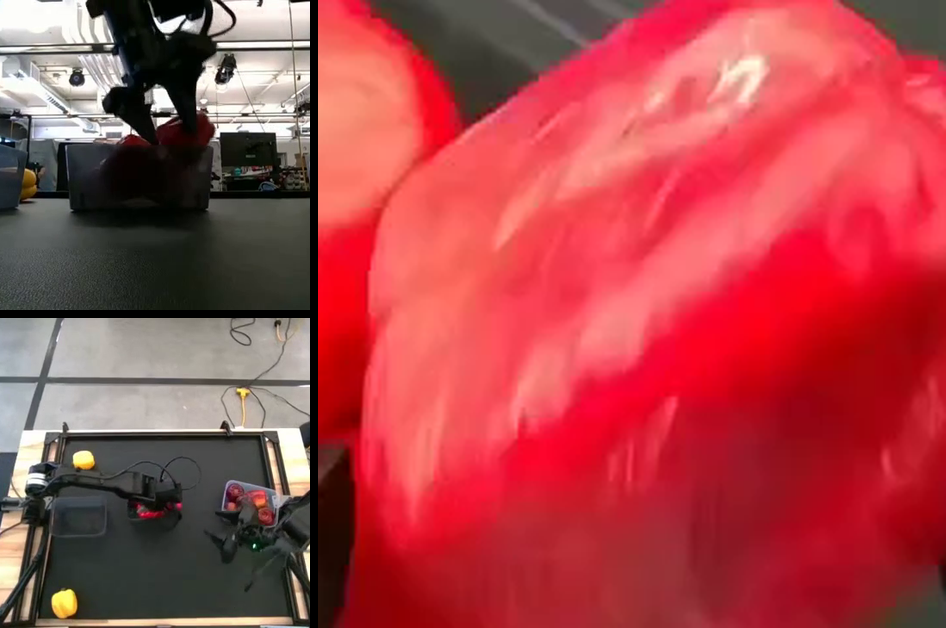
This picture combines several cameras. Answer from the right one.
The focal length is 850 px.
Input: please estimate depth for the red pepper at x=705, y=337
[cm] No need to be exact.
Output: Roughly 7 cm
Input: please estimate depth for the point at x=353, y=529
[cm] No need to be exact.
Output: Roughly 10 cm
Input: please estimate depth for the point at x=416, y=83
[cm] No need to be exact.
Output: Roughly 12 cm
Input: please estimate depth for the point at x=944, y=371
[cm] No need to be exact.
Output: Roughly 8 cm
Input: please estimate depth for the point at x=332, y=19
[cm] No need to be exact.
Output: Roughly 12 cm
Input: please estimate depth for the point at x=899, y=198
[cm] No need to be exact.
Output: Roughly 7 cm
